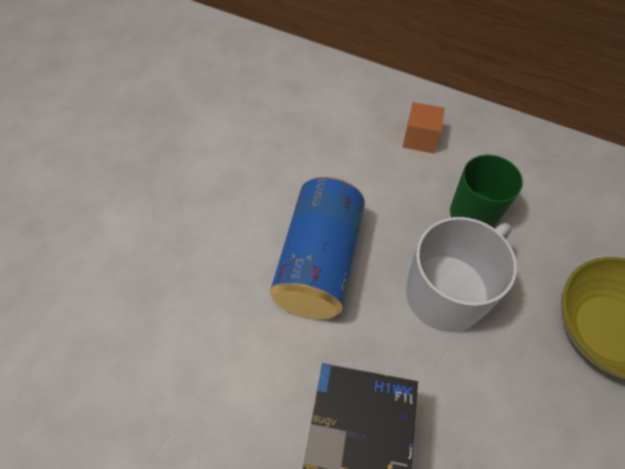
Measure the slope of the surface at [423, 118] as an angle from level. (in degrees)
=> approximately 0°
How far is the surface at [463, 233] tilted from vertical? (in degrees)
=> approximately 1°
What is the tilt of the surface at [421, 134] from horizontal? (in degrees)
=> approximately 90°
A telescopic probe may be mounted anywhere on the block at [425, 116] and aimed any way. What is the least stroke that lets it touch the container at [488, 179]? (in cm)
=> approximately 6.0 centimeters
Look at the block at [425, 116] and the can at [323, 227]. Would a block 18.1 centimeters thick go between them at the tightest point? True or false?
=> false
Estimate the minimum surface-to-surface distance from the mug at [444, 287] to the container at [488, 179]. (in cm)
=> approximately 1.8 centimeters
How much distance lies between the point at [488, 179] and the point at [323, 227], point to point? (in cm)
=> approximately 19.3 centimeters
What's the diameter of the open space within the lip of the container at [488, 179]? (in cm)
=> approximately 5.3 centimeters
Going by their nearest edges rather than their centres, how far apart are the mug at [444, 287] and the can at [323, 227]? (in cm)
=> approximately 5.2 centimeters
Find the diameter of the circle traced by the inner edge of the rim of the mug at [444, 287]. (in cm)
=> approximately 7.7 centimeters
